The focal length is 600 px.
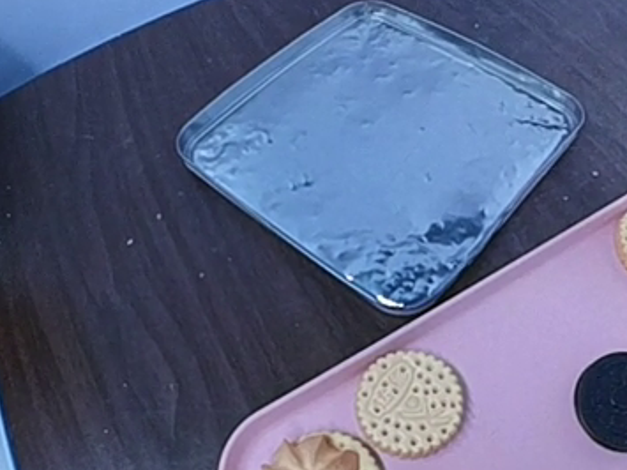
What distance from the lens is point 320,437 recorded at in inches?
9.56

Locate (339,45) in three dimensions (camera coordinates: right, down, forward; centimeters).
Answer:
(1.6, -13.0, 39.8)

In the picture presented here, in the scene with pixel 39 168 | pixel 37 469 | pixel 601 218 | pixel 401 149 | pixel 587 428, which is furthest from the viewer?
pixel 39 168

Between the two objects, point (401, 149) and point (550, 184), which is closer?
point (550, 184)

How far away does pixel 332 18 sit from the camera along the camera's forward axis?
40.2 centimetres

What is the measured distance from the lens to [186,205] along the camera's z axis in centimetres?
33.9

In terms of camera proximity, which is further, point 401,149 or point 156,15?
point 156,15

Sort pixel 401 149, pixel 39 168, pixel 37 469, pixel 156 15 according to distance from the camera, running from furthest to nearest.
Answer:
pixel 156 15 > pixel 39 168 > pixel 401 149 > pixel 37 469

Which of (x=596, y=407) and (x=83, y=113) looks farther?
(x=83, y=113)

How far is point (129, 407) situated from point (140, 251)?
0.292 ft

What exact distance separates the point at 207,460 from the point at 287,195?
0.482 ft

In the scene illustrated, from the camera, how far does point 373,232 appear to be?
310mm

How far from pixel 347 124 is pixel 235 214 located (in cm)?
8.6

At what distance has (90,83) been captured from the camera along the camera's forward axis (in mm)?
419

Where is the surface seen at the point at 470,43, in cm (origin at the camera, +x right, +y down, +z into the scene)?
(10.0, -12.8, 37.3)

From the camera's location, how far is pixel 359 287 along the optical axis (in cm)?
29.1

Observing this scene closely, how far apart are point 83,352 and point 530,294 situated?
0.755ft

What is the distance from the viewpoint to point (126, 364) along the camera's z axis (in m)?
0.289

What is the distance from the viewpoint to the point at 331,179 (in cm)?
33.3

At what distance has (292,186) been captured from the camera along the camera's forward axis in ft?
1.096

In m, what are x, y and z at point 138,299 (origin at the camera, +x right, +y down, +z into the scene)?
(-0.093, 0.033, 0.310)

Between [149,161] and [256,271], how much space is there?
11.2 cm

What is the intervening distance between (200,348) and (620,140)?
0.270 meters
